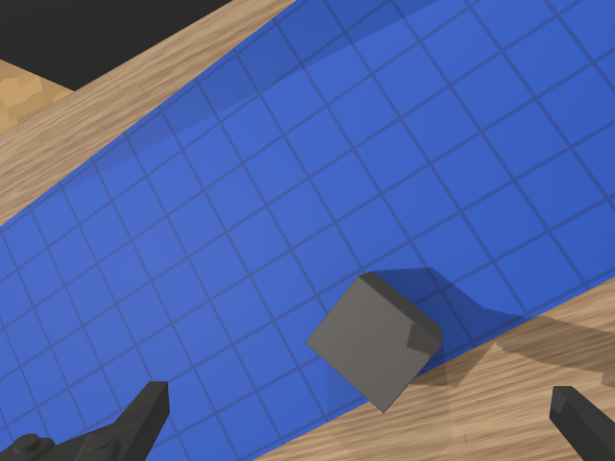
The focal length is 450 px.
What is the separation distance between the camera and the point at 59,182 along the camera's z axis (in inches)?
11.88

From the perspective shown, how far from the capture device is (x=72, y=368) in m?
0.293

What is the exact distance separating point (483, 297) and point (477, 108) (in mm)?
96

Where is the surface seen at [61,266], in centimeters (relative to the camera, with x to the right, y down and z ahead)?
(-16.2, 2.4, 29.9)

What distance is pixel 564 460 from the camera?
0.214 metres

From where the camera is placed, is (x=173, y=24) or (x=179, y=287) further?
(x=173, y=24)

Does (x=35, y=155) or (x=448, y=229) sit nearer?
(x=448, y=229)

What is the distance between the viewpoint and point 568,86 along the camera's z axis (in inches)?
8.62

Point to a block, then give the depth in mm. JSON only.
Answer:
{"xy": [376, 339], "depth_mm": 195}

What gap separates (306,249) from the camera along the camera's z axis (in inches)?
9.94

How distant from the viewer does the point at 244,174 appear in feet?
0.868

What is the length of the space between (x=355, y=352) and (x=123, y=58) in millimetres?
739

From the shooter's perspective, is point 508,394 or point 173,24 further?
point 173,24

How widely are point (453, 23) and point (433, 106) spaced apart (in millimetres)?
44

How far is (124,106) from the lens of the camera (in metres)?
0.291

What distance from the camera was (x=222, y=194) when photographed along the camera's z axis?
10.55 inches

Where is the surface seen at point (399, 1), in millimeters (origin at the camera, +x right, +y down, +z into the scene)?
(49, -124, 243)

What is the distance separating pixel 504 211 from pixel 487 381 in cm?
8.5
